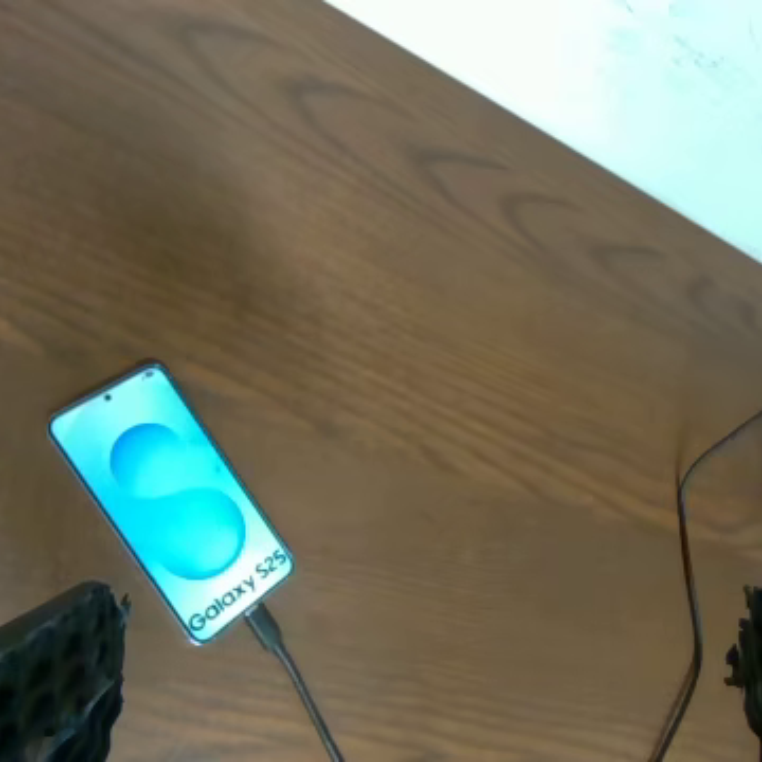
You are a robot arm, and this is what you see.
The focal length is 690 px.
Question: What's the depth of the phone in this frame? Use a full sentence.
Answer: The distance from the camera to the phone is 377 mm.

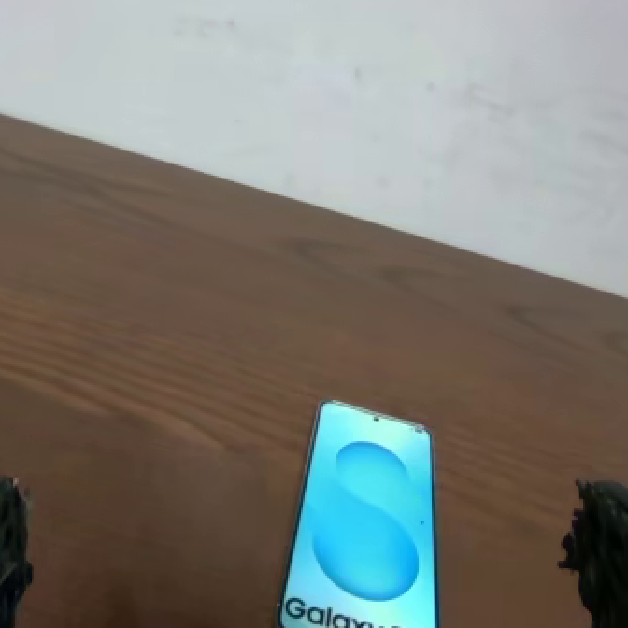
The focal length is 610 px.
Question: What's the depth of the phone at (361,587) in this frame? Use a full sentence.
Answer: The distance from the camera to the phone is 263 mm.

